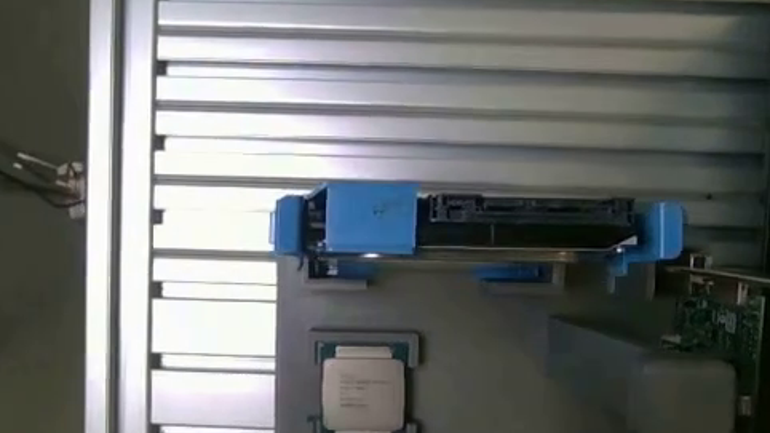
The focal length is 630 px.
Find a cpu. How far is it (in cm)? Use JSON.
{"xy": [361, 393], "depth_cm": 32.3}
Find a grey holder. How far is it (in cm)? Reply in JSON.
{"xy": [491, 373], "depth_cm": 33.5}
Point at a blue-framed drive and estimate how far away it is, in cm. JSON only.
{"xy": [473, 222], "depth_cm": 18.5}
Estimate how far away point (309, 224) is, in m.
0.186
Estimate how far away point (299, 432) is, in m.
0.336
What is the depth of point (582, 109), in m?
0.335
